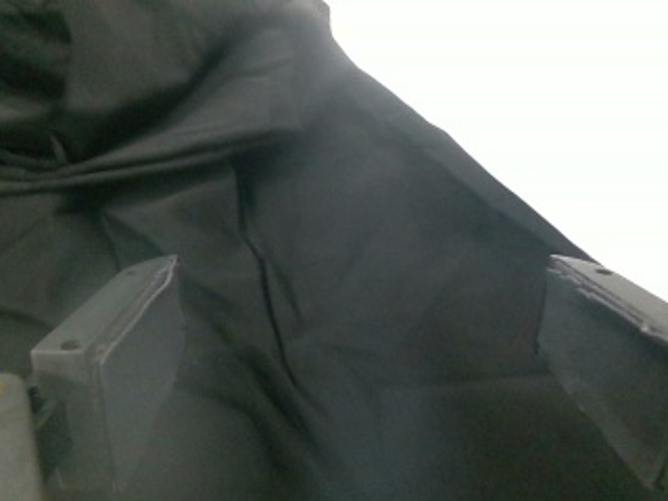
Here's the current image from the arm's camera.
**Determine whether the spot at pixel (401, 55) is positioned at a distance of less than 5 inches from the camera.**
No.

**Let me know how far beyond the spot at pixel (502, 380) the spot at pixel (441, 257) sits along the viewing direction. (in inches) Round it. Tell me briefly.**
by 1 inch

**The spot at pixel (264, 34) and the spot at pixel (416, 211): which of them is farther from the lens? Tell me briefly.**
The spot at pixel (264, 34), by depth.

